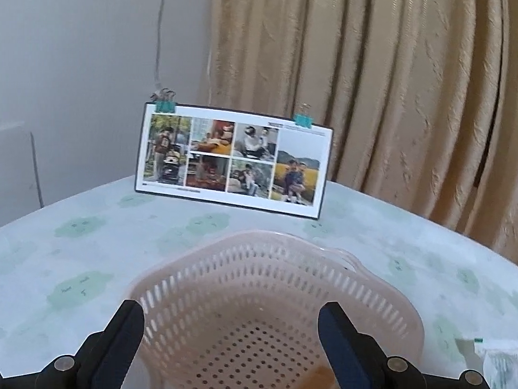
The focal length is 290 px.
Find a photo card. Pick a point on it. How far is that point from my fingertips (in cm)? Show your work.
Where the fingertips would meet: pixel (229, 303), depth: about 13.1 cm
Photo card: pixel (233, 159), depth: about 42.1 cm
Ahead = object depth - fingertip depth = 42.1 - 13.1 = 29.0 cm
Right of the fingertips: about 0.6 cm
Down from the fingertips: about -13.4 cm
Straight-line distance = sqrt(ahead^2 + right^2 + down^2) = sqrt(29.0^2 + 0.6^2 + (-13.4)^2) = 32.0 cm
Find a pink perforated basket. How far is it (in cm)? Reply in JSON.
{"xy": [209, 309], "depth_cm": 22.0}
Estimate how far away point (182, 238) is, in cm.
34.2
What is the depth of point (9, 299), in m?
0.212
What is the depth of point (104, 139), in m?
0.856
